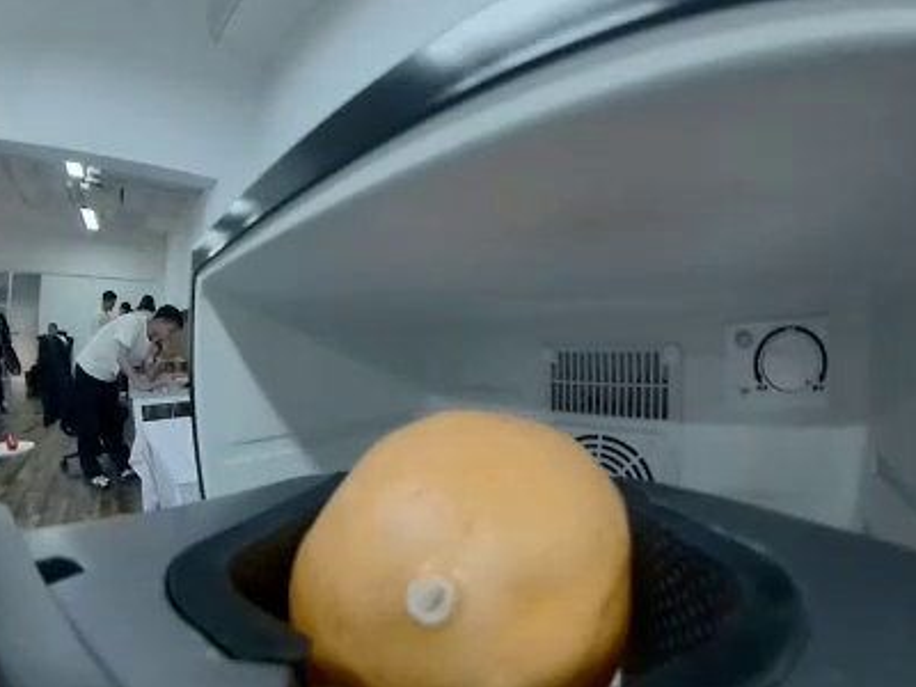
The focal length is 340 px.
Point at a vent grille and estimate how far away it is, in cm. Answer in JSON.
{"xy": [591, 381], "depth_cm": 24.7}
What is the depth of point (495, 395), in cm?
29.7
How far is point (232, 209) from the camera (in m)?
0.14
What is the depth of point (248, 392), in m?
0.21
